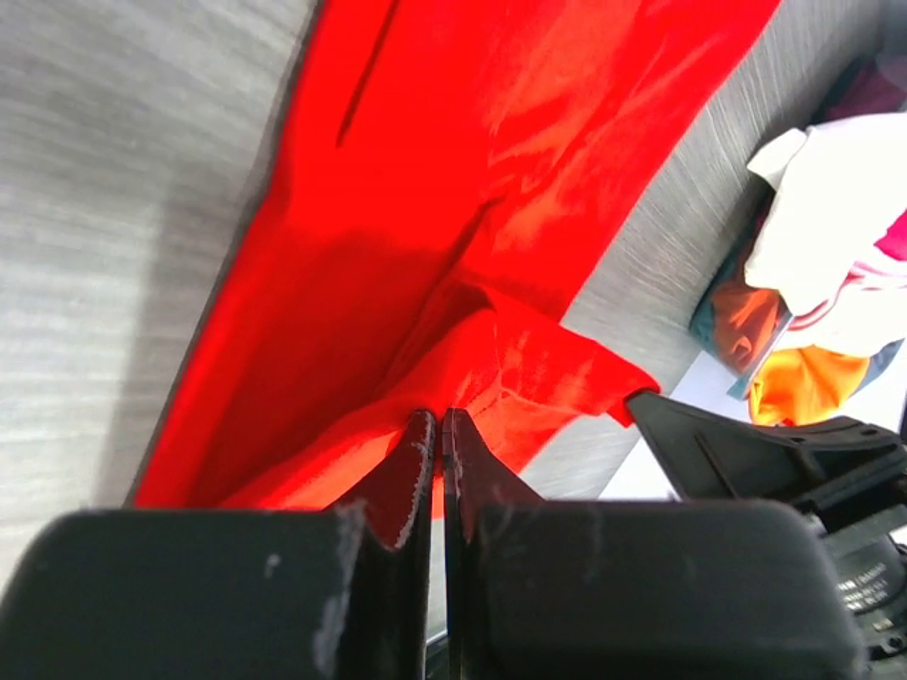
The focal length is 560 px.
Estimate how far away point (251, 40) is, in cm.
14.1
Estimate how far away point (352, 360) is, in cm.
22.9
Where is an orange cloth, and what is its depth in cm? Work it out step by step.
Position in the image: (801, 386)
Endpoints: (751, 386), (859, 386)
Span in the image = 859 − 751 = 108 px
True span ≈ 11.9 cm
Depth = focal length × true span / span in the image = 560 × 11.9 / 108 = 61.7 cm
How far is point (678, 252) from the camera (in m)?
0.449
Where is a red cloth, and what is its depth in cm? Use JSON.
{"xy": [474, 145], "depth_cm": 20.4}
